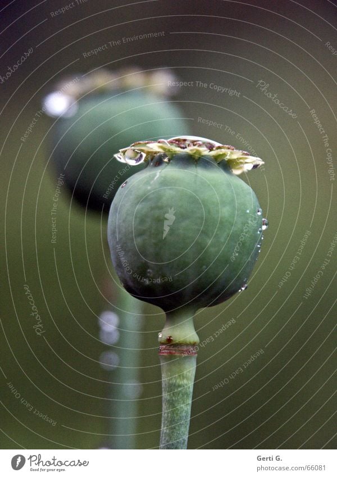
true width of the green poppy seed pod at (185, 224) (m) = 0.04
